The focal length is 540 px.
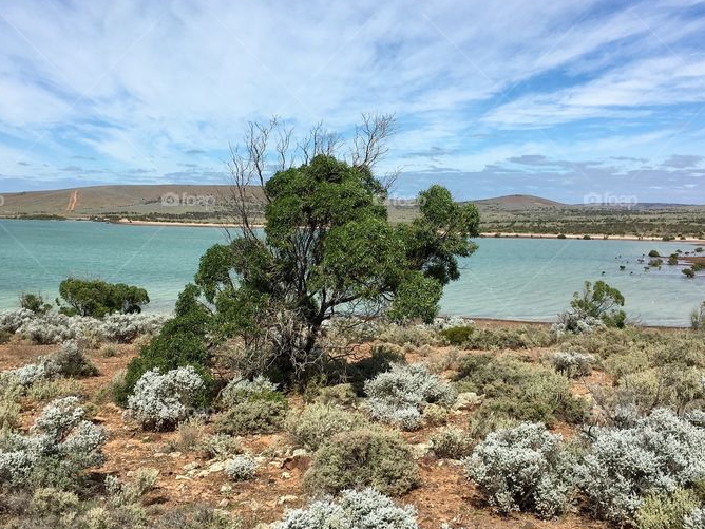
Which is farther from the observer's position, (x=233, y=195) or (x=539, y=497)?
(x=233, y=195)

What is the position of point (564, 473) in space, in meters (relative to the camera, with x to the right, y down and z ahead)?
(2.34, 2.31, 5.84)

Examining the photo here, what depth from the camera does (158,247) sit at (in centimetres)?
7294

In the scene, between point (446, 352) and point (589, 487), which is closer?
point (589, 487)

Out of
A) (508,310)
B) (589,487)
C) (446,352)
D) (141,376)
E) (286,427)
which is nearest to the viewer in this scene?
(589,487)

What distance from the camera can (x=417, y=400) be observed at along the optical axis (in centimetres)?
901

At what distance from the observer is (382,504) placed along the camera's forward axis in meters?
4.77

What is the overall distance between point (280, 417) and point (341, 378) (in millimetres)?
2419

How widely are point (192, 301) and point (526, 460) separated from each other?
7041 millimetres

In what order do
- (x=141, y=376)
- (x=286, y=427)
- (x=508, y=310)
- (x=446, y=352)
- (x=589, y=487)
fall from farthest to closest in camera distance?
(x=508, y=310)
(x=446, y=352)
(x=141, y=376)
(x=286, y=427)
(x=589, y=487)

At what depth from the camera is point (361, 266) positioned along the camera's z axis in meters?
9.47

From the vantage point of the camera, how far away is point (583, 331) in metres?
17.1

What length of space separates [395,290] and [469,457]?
13.0ft

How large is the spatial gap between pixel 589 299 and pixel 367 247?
15493 mm

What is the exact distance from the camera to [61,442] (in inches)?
265

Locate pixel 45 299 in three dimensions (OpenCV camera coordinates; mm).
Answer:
(-15605, 1799, 28312)

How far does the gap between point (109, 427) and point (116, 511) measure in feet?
13.0

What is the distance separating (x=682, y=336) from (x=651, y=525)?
40.1ft

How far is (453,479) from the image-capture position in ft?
21.4

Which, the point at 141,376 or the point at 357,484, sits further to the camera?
the point at 141,376

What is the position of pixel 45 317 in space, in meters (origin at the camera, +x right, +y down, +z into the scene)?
(-9.63, 1.68, 17.47)

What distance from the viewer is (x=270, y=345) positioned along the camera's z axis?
34.7 ft

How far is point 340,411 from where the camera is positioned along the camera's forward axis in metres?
8.25
